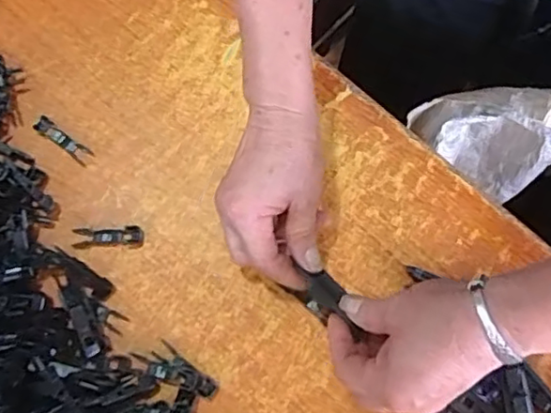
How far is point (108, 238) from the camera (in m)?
0.485
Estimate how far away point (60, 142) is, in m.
0.508
